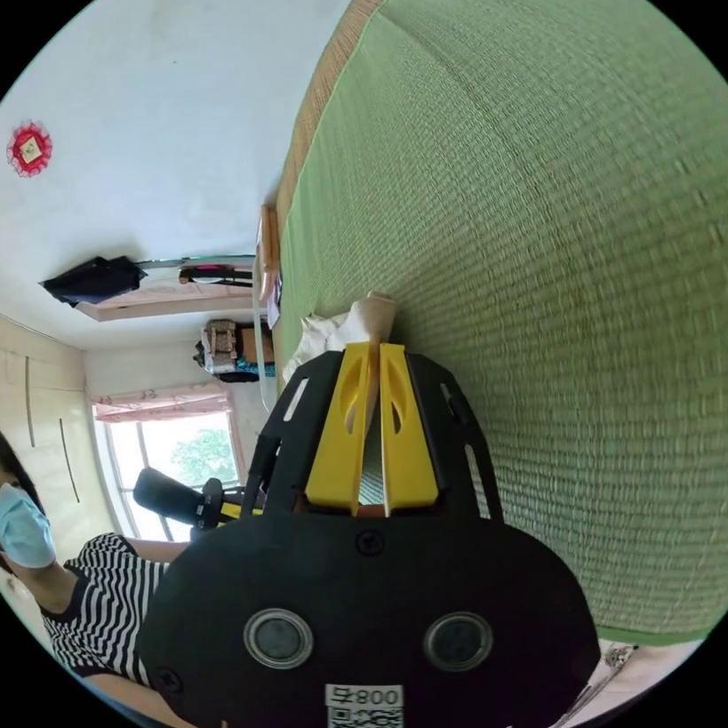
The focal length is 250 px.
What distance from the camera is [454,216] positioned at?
0.22 meters

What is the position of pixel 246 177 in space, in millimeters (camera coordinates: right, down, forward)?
(-703, -1079, 1124)

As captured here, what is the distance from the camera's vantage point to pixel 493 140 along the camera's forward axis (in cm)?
15.8

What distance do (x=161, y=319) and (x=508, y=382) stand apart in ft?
13.52

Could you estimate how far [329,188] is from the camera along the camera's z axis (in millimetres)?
549

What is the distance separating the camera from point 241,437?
4351 millimetres

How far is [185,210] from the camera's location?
1.21 meters

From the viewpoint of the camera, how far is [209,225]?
1434 mm

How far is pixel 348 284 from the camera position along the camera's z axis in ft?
1.59

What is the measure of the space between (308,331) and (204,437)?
4686 millimetres

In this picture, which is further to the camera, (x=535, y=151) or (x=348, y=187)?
(x=348, y=187)

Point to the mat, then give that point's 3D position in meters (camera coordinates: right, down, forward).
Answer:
(564, 273), at (0.145, -0.064, 0.137)

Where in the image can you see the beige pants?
(369, 313)

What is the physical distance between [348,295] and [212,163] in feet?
4.33

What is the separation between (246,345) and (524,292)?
400.8 cm

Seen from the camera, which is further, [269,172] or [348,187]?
[269,172]

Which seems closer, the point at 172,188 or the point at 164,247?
the point at 172,188

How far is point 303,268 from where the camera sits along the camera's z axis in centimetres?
82.6

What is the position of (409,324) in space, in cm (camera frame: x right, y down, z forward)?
(5.8, -5.1, 31.4)
